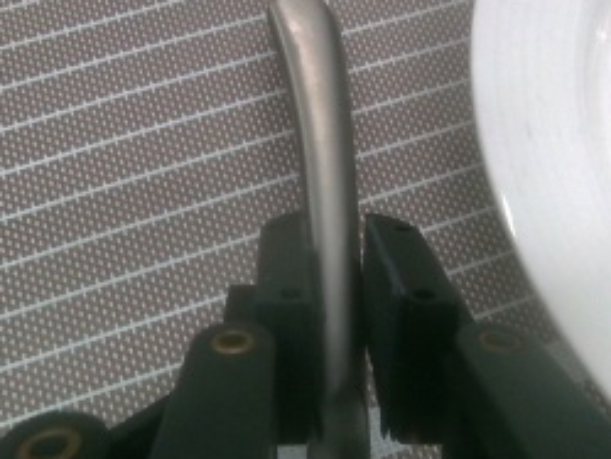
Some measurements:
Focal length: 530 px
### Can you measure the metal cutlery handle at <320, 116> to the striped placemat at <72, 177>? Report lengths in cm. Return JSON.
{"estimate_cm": 7.9}

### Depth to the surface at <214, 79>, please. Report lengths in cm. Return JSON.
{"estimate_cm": 15.1}

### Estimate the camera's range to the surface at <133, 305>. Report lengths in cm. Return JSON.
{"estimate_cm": 13.4}

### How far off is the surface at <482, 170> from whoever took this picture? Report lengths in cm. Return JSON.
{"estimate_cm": 15.0}

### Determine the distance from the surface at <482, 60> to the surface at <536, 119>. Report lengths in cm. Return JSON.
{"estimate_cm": 1.8}

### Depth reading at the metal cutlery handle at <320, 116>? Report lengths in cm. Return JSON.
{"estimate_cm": 9.9}

